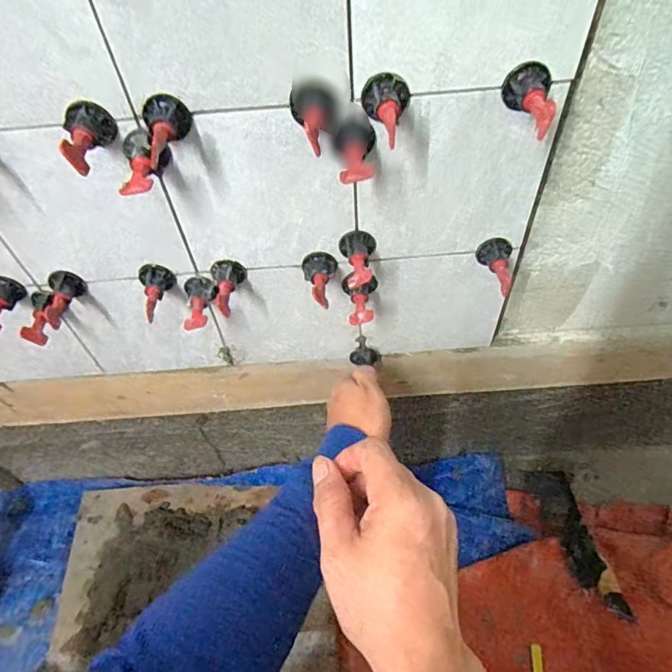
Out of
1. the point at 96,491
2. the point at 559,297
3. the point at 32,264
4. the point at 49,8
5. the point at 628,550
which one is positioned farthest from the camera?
the point at 96,491

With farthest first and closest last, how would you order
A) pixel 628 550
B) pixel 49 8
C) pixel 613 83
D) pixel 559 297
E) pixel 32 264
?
pixel 628 550 → pixel 559 297 → pixel 32 264 → pixel 613 83 → pixel 49 8

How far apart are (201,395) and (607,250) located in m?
0.490

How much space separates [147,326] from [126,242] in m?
0.120

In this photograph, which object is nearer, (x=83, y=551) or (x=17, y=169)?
(x=17, y=169)

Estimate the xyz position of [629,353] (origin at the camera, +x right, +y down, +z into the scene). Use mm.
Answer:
(365, 21, 610)

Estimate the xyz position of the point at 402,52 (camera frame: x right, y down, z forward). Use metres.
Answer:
(0.042, -0.181, 0.313)

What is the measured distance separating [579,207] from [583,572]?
0.556 metres

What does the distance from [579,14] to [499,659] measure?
2.575 ft

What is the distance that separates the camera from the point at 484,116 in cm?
34.8

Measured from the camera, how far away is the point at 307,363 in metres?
0.577

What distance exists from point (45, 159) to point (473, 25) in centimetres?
30.8

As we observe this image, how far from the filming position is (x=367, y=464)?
30.1 cm

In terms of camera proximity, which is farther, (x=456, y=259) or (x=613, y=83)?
(x=456, y=259)

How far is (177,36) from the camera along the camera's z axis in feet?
0.984

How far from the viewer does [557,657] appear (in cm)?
70.1

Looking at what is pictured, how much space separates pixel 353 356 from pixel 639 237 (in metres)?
0.311

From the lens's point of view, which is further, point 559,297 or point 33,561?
point 33,561

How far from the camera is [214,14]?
29.1 centimetres

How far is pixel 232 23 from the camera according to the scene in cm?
29.6

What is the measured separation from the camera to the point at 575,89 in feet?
1.178

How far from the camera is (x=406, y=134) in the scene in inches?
14.00

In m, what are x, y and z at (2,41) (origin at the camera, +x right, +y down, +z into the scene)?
(-0.204, -0.180, 0.299)
